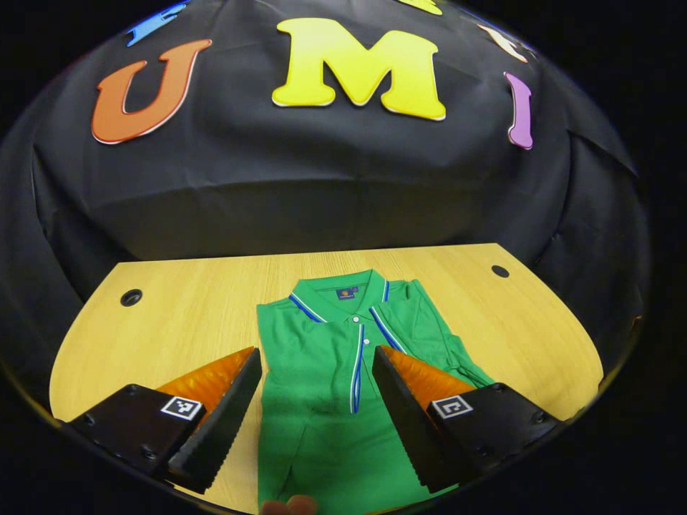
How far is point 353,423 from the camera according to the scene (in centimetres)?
17.1

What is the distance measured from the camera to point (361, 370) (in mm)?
233

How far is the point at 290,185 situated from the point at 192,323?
30.7cm

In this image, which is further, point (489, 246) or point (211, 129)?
point (489, 246)

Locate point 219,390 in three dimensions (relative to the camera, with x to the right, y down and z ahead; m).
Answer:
(-0.056, 0.071, 0.079)

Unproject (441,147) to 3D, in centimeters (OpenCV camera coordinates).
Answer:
(21.1, -26.0, 39.9)

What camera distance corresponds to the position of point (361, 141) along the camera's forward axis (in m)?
0.36

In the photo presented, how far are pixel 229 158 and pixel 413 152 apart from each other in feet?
1.12

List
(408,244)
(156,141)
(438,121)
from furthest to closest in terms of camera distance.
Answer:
(408,244) > (438,121) > (156,141)

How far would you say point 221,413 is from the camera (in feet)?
0.20

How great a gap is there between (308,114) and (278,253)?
31.8 centimetres

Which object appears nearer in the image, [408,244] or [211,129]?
[211,129]

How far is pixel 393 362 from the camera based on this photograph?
0.12m

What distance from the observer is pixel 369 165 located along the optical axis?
0.39m

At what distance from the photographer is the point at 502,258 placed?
522mm

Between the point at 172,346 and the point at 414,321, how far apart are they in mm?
341

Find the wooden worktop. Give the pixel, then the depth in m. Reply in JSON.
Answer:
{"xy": [194, 315], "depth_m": 0.286}

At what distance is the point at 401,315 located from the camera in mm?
317

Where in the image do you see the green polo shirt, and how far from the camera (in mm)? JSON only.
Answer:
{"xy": [330, 372], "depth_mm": 227}
